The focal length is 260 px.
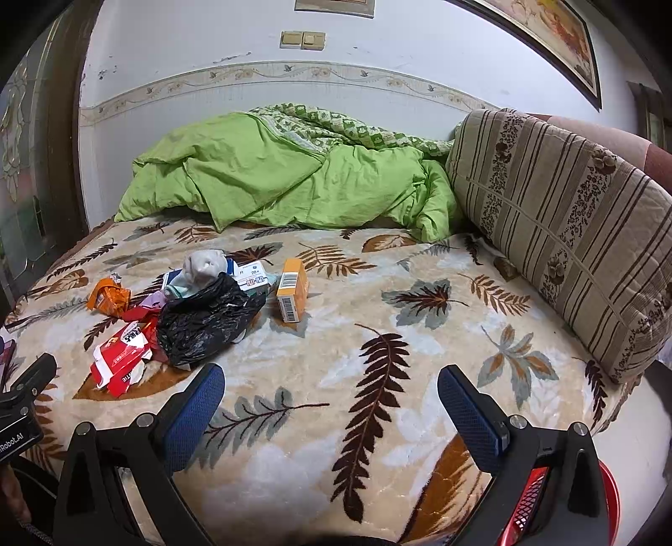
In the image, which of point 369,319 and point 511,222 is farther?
point 511,222

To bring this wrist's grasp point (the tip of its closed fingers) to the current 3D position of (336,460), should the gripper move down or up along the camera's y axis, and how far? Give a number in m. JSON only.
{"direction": "down", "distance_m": 0.107}

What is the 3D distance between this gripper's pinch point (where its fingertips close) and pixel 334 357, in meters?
0.17

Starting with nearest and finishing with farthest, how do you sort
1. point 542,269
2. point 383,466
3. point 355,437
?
point 383,466, point 355,437, point 542,269

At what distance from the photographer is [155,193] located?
574 mm

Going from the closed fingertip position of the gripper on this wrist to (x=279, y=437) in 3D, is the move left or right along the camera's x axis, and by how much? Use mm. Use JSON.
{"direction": "left", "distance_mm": 47}

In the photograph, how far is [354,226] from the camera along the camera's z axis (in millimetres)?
684

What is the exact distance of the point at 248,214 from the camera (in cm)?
61.8

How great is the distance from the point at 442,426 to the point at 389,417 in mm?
55

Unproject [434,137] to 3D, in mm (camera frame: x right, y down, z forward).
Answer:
(445, -654, 906)

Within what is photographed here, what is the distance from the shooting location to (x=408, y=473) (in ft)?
0.57

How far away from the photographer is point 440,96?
0.80 metres

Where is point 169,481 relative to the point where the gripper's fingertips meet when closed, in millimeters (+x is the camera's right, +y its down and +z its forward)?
(-41, 11, -89)

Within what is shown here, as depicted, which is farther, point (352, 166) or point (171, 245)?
point (352, 166)

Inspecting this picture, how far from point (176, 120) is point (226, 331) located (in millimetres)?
991

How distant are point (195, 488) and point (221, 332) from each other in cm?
16.2

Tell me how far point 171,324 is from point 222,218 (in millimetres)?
430

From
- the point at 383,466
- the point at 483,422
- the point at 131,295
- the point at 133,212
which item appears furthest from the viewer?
the point at 133,212

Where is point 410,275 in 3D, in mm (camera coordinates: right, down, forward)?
(148, -27, 468)

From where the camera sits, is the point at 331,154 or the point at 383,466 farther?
the point at 331,154

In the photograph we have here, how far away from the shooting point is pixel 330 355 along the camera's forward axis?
0.29 m

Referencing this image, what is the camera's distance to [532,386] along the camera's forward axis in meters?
0.24

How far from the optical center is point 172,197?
1.839 feet

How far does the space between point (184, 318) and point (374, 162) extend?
647 millimetres

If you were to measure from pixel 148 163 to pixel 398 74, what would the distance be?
39.01 inches

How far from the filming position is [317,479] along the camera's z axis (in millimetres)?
168

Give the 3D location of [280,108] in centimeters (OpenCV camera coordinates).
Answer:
(-18.2, -64.8, 74.0)
